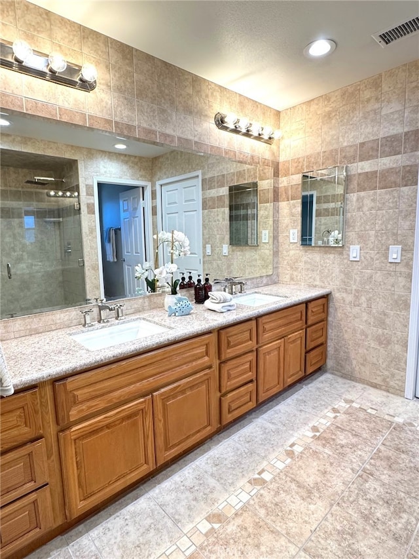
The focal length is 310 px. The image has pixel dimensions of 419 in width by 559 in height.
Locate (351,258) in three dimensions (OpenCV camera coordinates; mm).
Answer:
(1228, -181, 2674)

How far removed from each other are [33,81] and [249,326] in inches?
73.3

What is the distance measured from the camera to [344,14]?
170 centimetres

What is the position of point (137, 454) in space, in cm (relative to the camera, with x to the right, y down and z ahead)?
(-37, 89, 158)

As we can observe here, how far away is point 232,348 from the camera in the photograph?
2.03m

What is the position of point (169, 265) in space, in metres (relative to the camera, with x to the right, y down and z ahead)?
(-0.29, -0.10, 2.24)

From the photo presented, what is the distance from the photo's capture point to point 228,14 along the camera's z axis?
169cm

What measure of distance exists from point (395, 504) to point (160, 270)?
186cm

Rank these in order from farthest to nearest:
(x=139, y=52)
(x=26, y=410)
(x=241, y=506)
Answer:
1. (x=139, y=52)
2. (x=241, y=506)
3. (x=26, y=410)

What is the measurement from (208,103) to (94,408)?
2244mm

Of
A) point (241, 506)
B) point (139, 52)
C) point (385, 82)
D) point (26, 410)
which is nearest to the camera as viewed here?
point (26, 410)

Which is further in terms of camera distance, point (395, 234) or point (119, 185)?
point (395, 234)

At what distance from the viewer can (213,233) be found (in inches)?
102

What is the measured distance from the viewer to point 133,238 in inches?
82.4

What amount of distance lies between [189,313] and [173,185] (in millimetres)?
952

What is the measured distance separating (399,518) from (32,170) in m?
2.54

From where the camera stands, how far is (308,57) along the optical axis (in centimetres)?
212

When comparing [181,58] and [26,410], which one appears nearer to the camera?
[26,410]

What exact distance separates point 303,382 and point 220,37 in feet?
8.86

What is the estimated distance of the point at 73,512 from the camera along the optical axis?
139cm

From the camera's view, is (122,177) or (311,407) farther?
(311,407)

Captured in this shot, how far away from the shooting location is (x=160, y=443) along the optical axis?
5.49 ft

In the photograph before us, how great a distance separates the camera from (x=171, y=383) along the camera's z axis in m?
1.70
